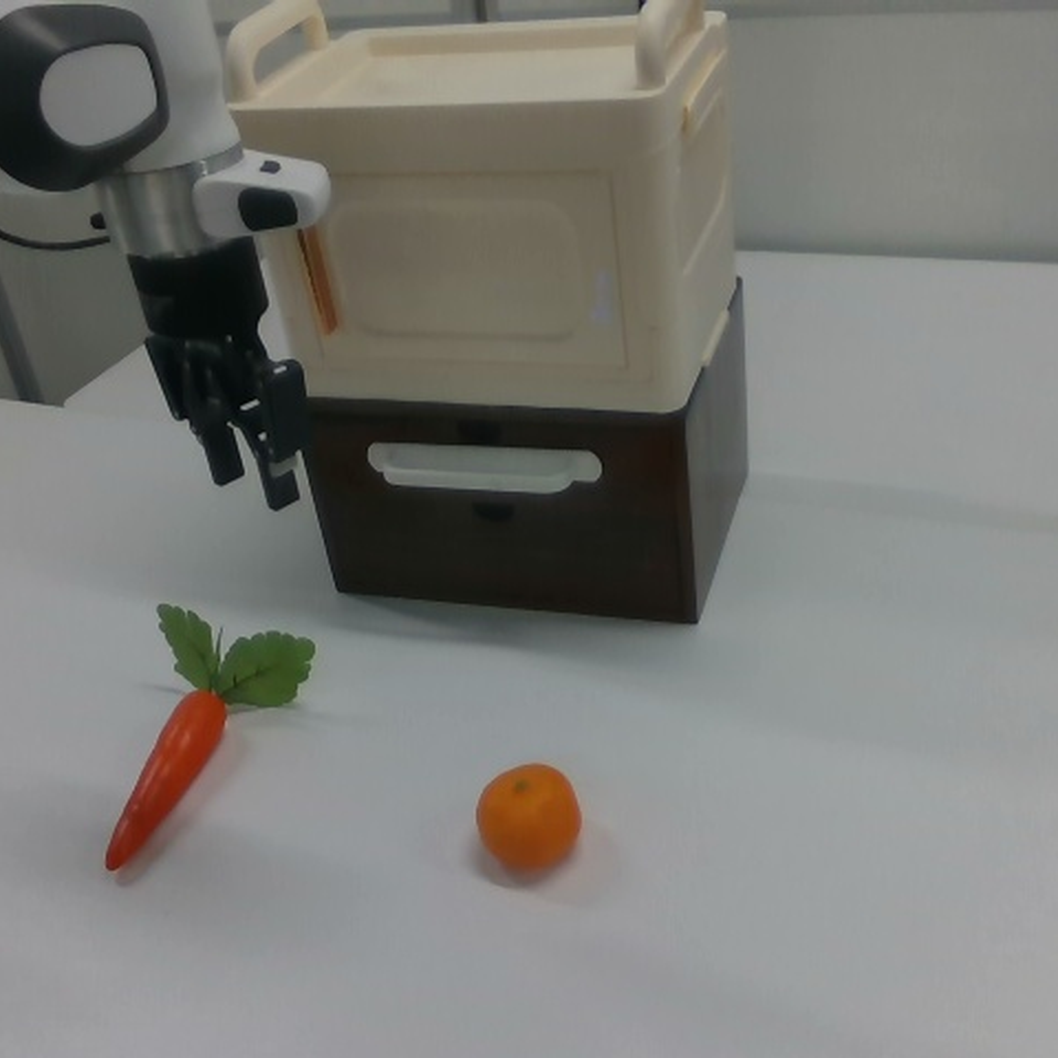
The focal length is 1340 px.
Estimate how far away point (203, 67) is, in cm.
73.9
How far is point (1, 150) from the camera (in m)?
0.655
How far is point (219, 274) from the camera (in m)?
0.786
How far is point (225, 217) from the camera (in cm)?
76.3
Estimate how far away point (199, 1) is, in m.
0.735
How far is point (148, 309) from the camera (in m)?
0.803
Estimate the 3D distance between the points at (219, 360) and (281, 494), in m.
0.093
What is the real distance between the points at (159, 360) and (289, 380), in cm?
12.6
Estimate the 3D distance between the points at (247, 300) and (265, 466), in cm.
10.6
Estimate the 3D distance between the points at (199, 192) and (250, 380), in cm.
12.4
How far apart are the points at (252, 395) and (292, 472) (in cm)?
5.5
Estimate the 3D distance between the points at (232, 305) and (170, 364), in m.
0.106
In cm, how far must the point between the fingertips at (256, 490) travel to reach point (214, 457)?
3.7
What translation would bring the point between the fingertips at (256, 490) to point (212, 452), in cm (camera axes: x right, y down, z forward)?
-3.0, -2.5, 0.3
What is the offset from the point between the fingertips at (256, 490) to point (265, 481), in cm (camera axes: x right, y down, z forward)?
1.3, -0.4, -4.0
